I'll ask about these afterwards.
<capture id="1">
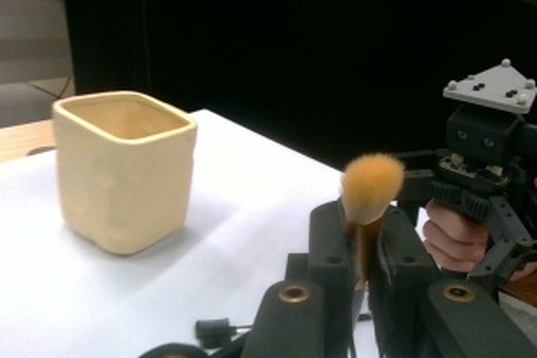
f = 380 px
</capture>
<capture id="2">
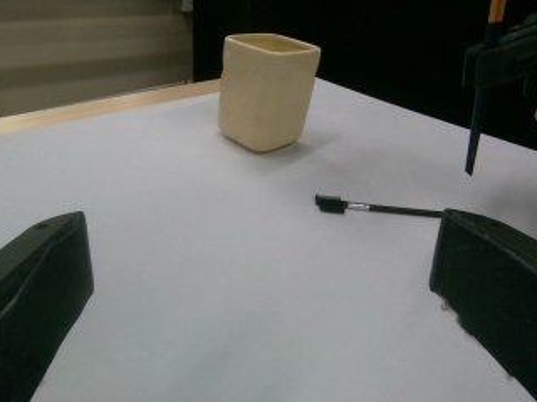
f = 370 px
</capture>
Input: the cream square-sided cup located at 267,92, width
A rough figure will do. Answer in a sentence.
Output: I'd estimate 4 in.
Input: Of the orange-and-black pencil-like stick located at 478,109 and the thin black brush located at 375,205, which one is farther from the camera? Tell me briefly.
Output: The thin black brush, I'd say.
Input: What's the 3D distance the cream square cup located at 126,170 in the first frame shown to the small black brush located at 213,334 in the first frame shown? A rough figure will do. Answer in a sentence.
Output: I'd say 5 in.
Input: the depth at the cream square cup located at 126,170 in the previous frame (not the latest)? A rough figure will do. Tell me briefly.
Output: 11 in from the camera.
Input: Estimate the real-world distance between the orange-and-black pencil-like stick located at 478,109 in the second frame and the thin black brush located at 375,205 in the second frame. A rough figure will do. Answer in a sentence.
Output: I'd say 4 in.
